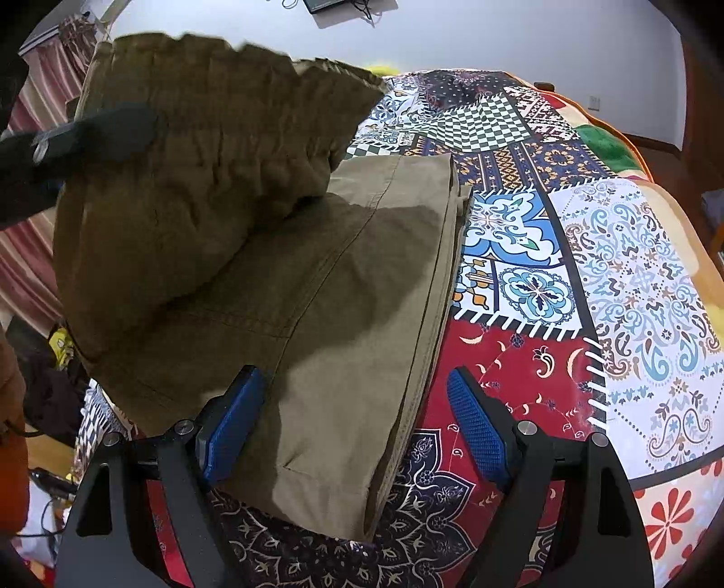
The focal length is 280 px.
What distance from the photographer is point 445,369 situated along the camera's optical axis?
0.139 meters

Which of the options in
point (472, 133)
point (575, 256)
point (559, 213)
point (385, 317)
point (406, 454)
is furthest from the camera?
point (472, 133)

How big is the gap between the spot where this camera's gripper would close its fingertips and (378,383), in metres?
0.014

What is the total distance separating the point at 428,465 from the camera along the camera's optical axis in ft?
0.349

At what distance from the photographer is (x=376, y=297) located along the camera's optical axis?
0.489ft

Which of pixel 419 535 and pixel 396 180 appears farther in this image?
pixel 396 180

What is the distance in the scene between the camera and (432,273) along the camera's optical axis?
6.39 inches

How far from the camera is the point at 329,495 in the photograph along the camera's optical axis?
0.086 meters

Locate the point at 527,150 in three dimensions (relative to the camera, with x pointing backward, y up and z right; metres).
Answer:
(-0.288, 0.205, 0.238)

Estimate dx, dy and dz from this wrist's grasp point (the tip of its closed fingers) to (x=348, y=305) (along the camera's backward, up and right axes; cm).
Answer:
(-1.6, 3.4, -0.4)

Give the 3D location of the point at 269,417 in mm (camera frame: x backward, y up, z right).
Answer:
(-108, -50, -36)

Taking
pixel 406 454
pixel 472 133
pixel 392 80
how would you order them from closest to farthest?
1. pixel 406 454
2. pixel 472 133
3. pixel 392 80

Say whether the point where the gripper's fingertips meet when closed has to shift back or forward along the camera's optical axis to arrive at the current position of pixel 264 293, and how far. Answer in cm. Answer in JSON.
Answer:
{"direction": "forward", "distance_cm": 2.1}

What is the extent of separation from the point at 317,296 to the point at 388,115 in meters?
0.600

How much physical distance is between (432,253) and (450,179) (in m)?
0.117

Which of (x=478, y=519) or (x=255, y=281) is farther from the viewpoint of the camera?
(x=255, y=281)

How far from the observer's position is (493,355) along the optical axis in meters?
0.142

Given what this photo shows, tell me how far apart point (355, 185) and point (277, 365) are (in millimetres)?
184

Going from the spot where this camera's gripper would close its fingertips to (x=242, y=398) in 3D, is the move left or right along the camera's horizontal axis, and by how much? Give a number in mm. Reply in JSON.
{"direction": "left", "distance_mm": 41}

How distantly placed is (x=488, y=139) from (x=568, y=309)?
0.345 metres

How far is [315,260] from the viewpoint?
167mm

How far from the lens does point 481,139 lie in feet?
1.198

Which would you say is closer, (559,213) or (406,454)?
(406,454)

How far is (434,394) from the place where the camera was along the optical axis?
0.130 meters

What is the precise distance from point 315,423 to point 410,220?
0.505 ft

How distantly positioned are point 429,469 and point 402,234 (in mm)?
145

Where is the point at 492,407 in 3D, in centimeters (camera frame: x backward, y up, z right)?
(-8.1, -3.6, 4.6)
